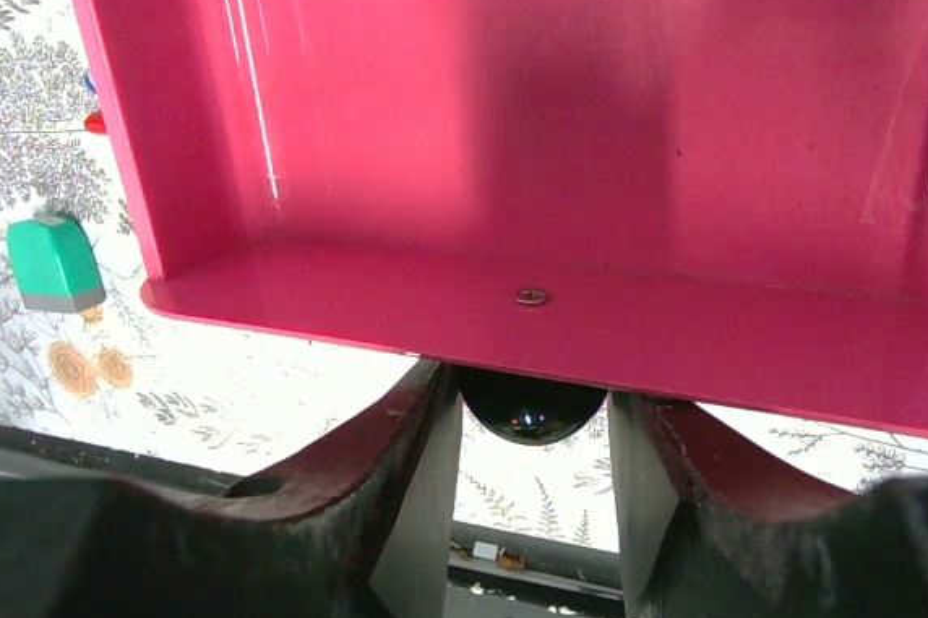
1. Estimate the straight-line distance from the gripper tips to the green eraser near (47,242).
Distance is 351 mm.
